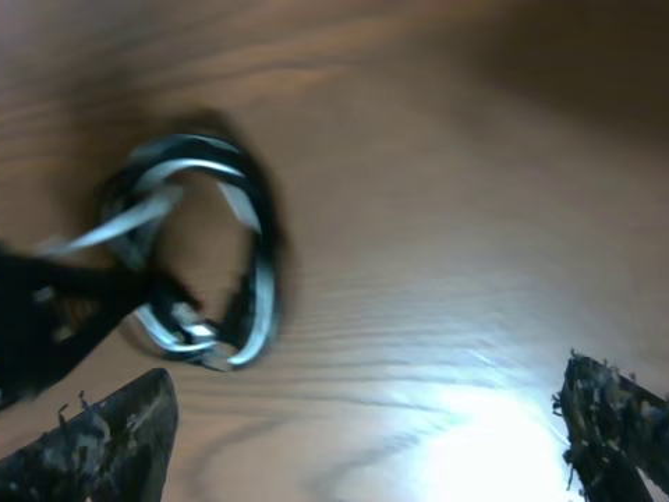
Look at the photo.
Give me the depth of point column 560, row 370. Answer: 7.9 inches
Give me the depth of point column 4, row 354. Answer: 7.6 inches
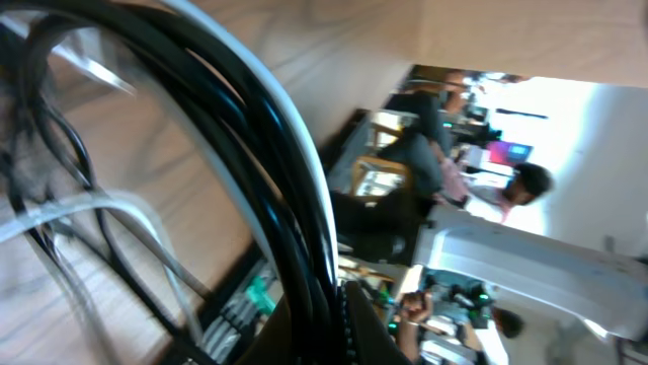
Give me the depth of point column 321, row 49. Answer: 15.3 inches
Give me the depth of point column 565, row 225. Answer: 99.9 inches
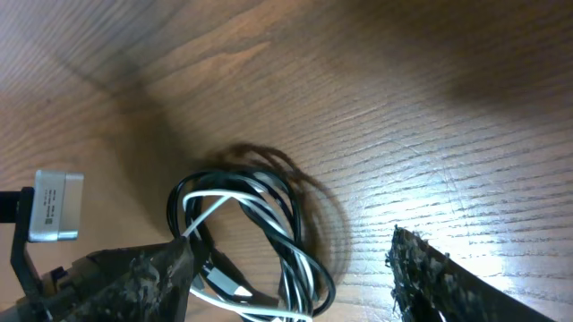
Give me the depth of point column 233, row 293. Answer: 9.6 inches
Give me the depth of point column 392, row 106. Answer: 5.8 inches
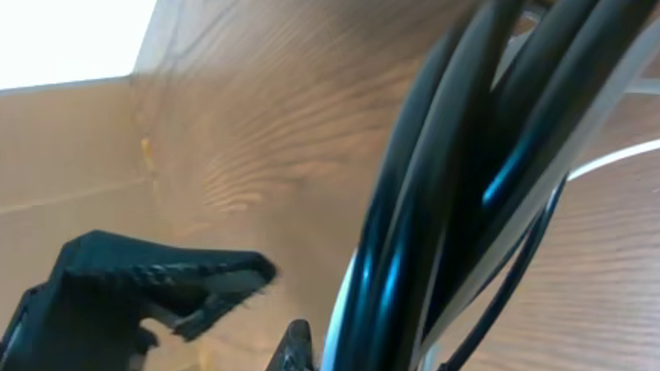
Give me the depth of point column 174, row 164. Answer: 33.6 inches
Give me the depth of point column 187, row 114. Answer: 28.5 inches
